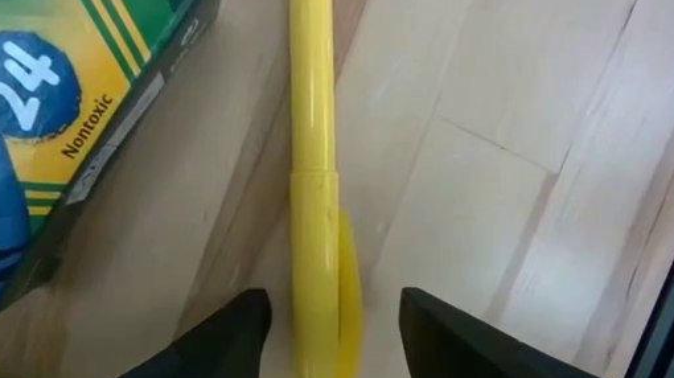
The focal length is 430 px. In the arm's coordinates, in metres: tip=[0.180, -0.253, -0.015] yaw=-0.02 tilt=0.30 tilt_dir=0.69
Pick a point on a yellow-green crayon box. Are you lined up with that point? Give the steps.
Yellow-green crayon box: pixel (15, 78)
Where the gripper would land: (328, 308)
Gap right in the picture: about -0.059 m
Gap up in the picture: about 0.050 m
Picture right, in the arm's axes = (cos(yaw), sin(yaw)) = (cos(-0.02), sin(-0.02)) = (1.000, -0.020)
Picture up, in the arm's axes = (-sin(yaw), cos(yaw)) = (0.020, 1.000)
Move = gap right * picture right + gap up * picture up = -0.059 * (1.000, -0.020) + 0.050 * (0.020, 1.000) = (-0.058, 0.051) m
New position = tip + move = (0.180, -0.253) + (-0.058, 0.051) = (0.122, -0.202) m
Distance to move = sqrt((-0.058)^2 + 0.051^2) = 0.077 m
Lined up (within 0.02 m)? 0.077 >= 0.02, so no
